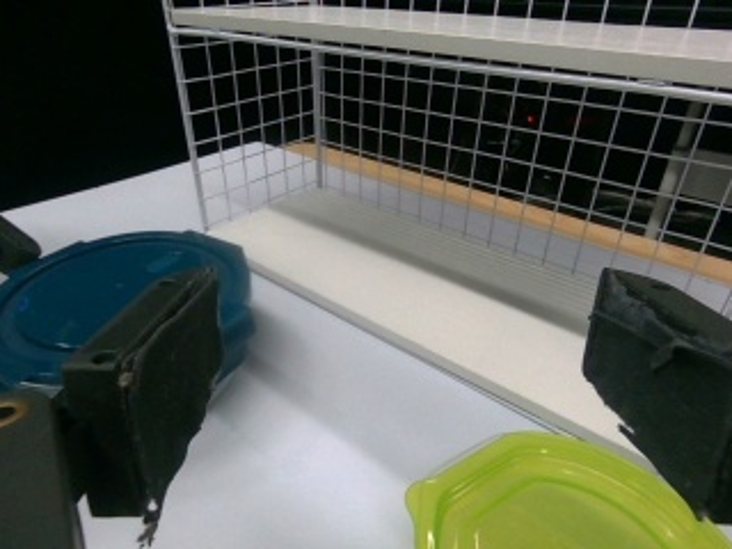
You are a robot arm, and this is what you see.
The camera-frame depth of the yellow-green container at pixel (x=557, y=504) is 18.5 centimeters.
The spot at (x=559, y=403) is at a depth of 28.4 centimeters.
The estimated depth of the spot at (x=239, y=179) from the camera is 61.1 centimeters.
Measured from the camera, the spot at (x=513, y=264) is 41.6 centimeters away.
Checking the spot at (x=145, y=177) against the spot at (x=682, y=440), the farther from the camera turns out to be the spot at (x=145, y=177).
